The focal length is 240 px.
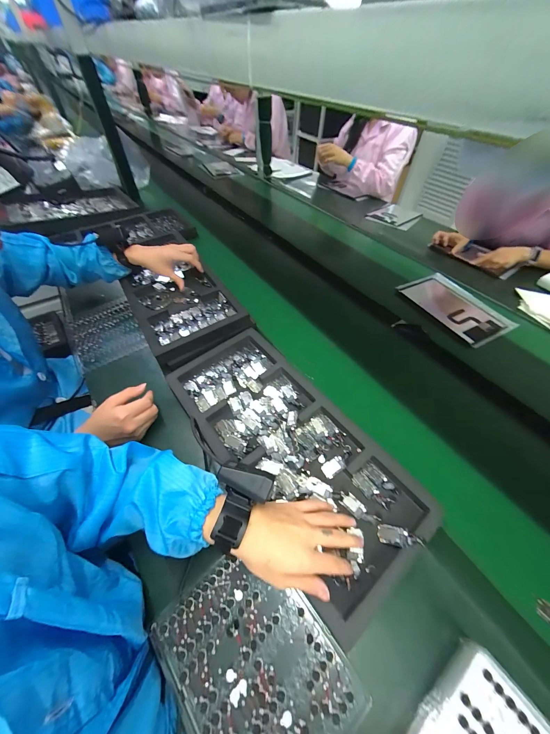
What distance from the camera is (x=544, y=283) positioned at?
766 mm

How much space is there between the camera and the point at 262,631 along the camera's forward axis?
0.306 meters

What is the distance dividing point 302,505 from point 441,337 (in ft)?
1.835

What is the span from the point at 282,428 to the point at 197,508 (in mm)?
197

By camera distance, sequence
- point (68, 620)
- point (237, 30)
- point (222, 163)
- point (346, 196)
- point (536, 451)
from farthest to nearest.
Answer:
point (222, 163) > point (346, 196) > point (536, 451) > point (237, 30) > point (68, 620)

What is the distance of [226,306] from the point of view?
593mm

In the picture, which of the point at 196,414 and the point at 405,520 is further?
the point at 196,414

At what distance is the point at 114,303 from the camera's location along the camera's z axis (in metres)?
0.668

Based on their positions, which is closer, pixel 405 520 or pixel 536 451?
pixel 405 520

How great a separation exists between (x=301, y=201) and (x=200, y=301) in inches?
35.15

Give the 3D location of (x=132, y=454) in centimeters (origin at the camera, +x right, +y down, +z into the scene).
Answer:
(-21.0, 12.9, 36.2)

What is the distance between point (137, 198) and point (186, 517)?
4.223 feet

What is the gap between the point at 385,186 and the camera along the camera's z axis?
3.969 feet

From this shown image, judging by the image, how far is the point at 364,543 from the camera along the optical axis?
0.348 metres

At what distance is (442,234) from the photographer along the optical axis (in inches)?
33.96

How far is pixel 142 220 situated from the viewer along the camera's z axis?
915mm

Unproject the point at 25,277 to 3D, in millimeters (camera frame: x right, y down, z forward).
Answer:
(-545, -196, 534)

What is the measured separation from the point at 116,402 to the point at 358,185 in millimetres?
1457

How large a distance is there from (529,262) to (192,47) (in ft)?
3.547

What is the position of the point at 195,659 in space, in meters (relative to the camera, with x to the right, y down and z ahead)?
(-0.095, 0.348, 0.291)

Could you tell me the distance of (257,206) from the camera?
1289mm

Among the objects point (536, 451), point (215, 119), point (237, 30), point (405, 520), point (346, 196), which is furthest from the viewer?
point (215, 119)

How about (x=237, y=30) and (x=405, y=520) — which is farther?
(x=405, y=520)
